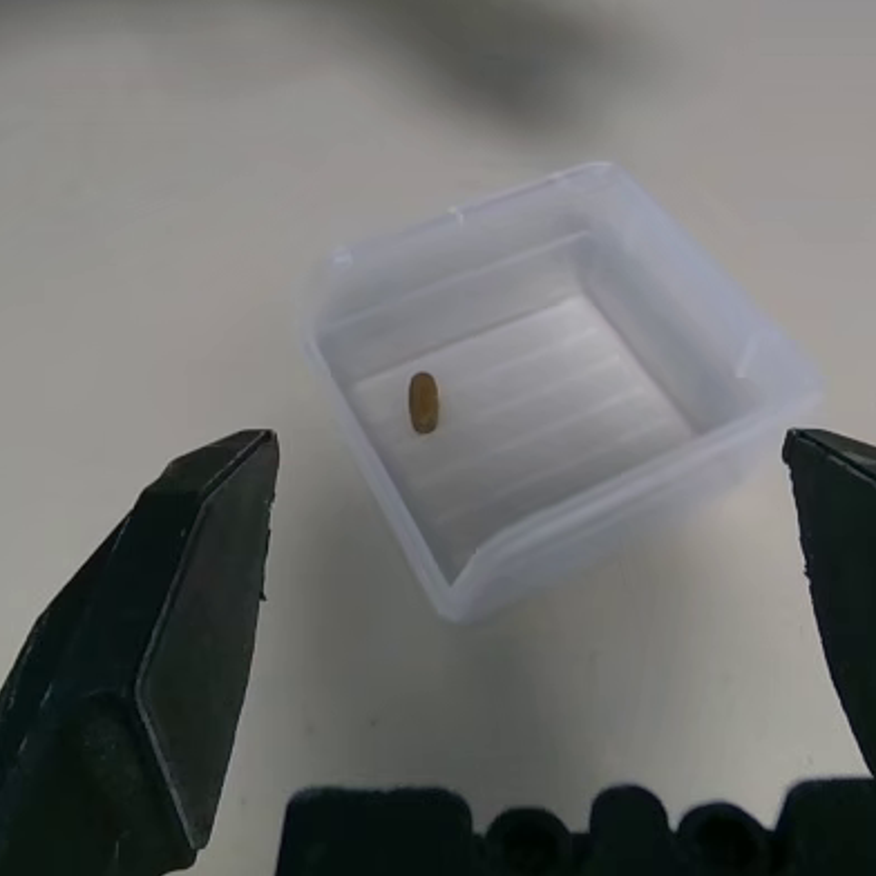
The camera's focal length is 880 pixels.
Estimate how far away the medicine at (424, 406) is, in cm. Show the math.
True size ≈ 1.8 cm
Endpoints: (424, 374), (424, 434)
Apparent size = 434 − 374 = 60 px
Depth = focal length × true size / apparent size = 880 × 1.8 / 60 = 26.4 cm
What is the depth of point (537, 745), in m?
0.212
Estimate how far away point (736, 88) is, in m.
0.383
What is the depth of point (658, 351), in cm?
28.7
